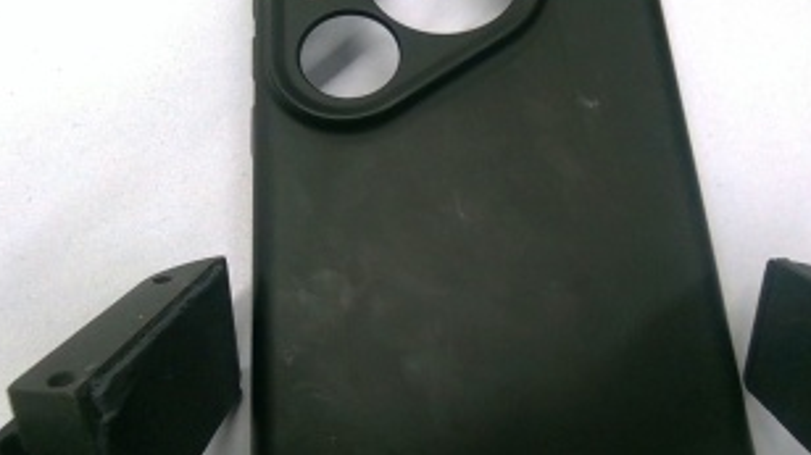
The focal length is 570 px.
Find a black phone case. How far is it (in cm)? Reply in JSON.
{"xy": [504, 437], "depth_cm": 8.7}
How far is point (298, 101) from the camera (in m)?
0.099
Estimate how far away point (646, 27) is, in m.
0.107
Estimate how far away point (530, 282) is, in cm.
9.3
